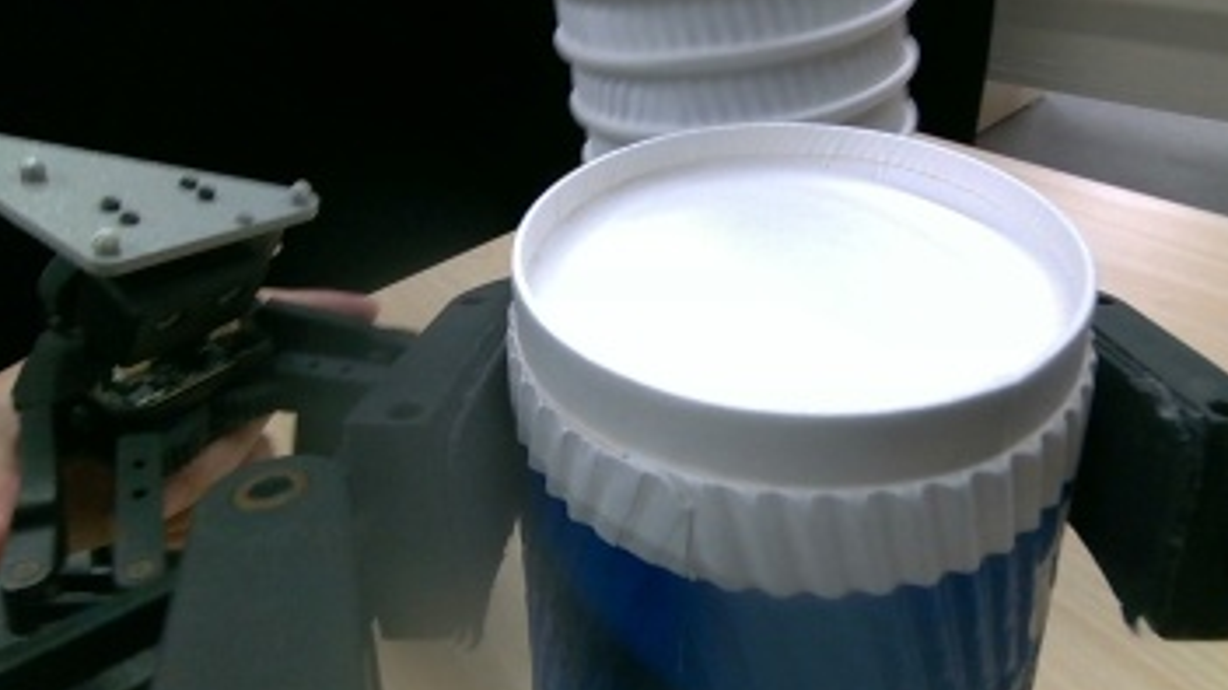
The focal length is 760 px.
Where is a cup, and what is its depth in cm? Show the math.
Pixel: (802, 352)
Opposite edges: (516, 411), (1086, 411)
Apparent size = 1086 − 516 = 570 px
True size ≈ 5.5 cm
Distance from the camera = focal length × true size / apparent size = 760 × 5.5 / 570 = 7.3 cm
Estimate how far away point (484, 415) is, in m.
0.077
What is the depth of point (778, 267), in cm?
8.2
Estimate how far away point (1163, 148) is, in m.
1.675
